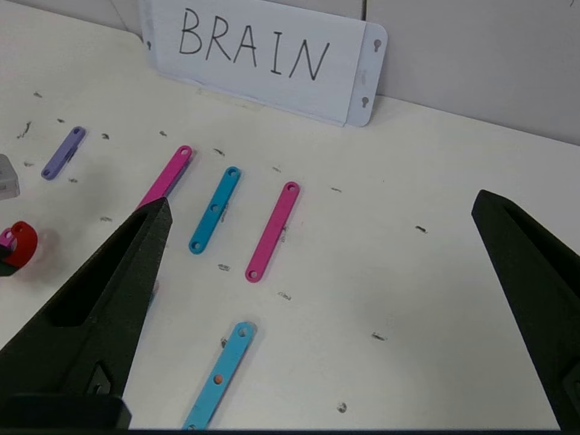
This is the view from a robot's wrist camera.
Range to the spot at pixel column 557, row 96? 0.416 metres
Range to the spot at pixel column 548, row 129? 0.454 metres
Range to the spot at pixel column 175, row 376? 0.398 metres
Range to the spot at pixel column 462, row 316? 0.389 metres
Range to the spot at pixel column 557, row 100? 0.420 metres
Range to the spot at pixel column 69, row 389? 0.074 metres
